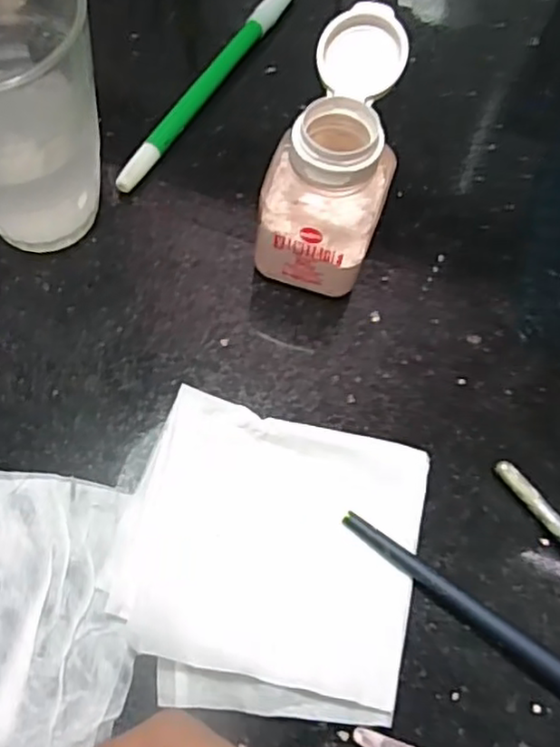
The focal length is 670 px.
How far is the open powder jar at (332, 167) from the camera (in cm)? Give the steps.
Edge pixels: (387, 5), (292, 287)
Actual size ≈ 10.8 cm
Size in pixels = √((387 − 292)² + (287 − 5)²) = 298 px
Distance = focal length × actual size / size in pixels = 670 × 10.8 / 298 = 24.3 cm
